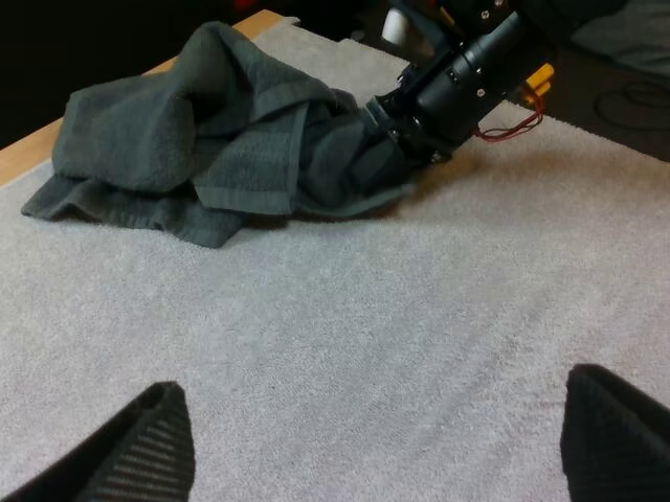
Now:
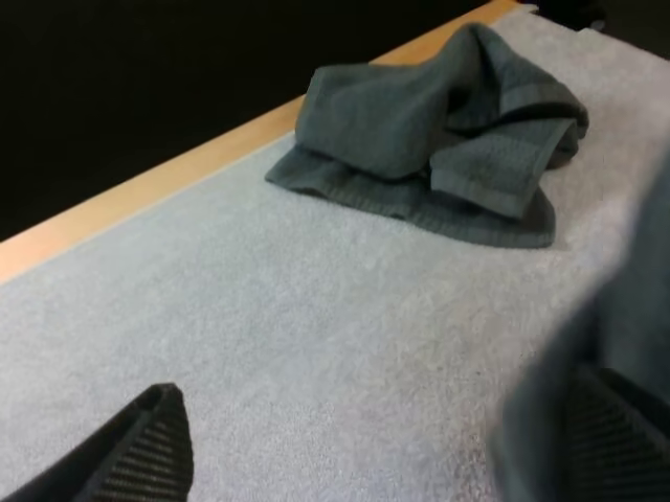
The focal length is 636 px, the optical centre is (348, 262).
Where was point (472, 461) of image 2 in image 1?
[273, 479]
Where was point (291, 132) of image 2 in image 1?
[48, 160]
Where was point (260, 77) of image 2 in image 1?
[9, 102]
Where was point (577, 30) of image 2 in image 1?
[337, 41]
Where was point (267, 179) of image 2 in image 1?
[24, 213]
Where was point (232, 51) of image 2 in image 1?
out of view
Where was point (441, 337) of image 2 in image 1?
[232, 357]
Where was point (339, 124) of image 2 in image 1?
[101, 147]
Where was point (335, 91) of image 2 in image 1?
[94, 111]
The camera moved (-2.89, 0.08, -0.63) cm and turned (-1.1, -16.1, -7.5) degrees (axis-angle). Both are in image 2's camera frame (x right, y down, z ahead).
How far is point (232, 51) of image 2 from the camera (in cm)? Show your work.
Match in image 1: out of view, so can't triangulate
Depth ≈ 75.6 cm
